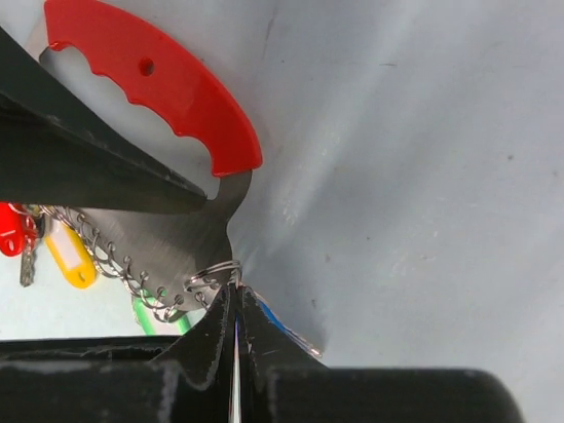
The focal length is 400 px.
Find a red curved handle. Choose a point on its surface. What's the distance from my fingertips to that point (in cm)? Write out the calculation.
Where the fingertips would meet: at (236, 294), depth ≈ 14.9 cm
Red curved handle: at (160, 77), depth ≈ 16.0 cm
Forward = object depth - fingertip depth = 16.0 - 14.9 = 1.1 cm
Right of the fingertips ≈ -3.0 cm
Down from the fingertips ≈ -8.5 cm
Distance = √(forward² + right² + down²) = √(1.1² + (-3.0)² + (-8.5)²) = 9.1 cm
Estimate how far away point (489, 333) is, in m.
0.152
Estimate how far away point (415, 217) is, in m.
0.150
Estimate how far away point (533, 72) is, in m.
0.129
